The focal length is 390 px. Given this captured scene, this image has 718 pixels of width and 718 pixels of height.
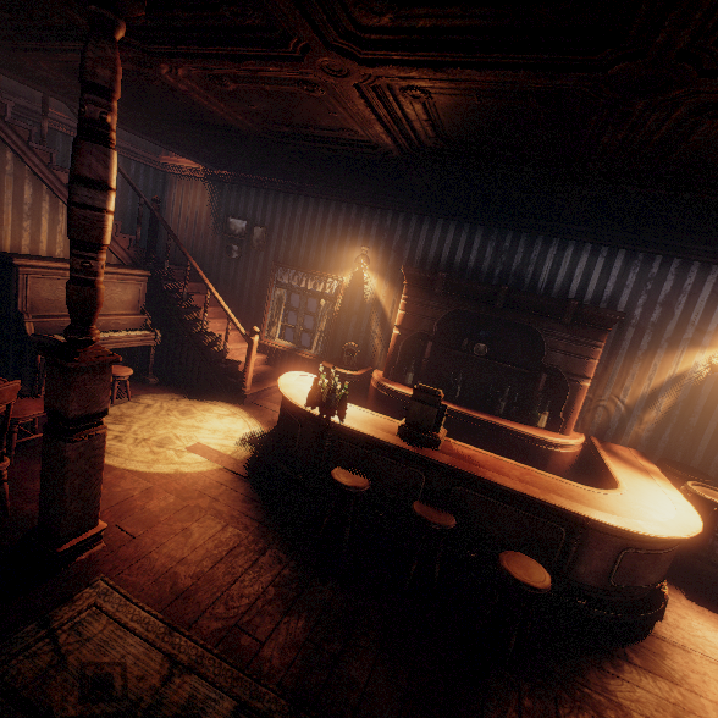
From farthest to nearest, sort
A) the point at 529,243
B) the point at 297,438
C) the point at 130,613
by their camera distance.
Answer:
the point at 529,243 > the point at 297,438 > the point at 130,613

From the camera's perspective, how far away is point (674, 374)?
561cm

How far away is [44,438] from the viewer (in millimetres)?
2791

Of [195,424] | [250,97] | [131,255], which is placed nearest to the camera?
[250,97]

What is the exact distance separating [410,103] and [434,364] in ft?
14.3

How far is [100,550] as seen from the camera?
10.4ft

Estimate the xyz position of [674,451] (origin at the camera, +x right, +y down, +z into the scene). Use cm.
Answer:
(457, 133, 573)

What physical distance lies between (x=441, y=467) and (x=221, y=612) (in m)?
2.35

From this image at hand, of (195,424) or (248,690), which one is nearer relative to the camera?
(248,690)

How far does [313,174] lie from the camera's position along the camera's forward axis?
20.4 ft

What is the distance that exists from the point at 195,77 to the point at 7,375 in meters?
4.58

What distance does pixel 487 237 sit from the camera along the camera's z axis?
20.5 feet

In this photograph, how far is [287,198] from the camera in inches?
292

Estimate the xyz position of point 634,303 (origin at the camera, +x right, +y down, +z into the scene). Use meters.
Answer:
(3.96, -0.80, 5.68)

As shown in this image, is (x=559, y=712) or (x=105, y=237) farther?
(x=559, y=712)

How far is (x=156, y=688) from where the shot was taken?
7.49ft

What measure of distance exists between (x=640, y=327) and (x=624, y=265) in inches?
36.4

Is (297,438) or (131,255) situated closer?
(297,438)

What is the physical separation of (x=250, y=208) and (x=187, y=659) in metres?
7.28

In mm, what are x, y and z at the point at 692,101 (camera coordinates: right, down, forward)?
(1888, -1453, 2234)

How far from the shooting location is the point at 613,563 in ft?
12.0

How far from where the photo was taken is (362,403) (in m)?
7.31

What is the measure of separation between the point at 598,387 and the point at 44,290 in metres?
8.02
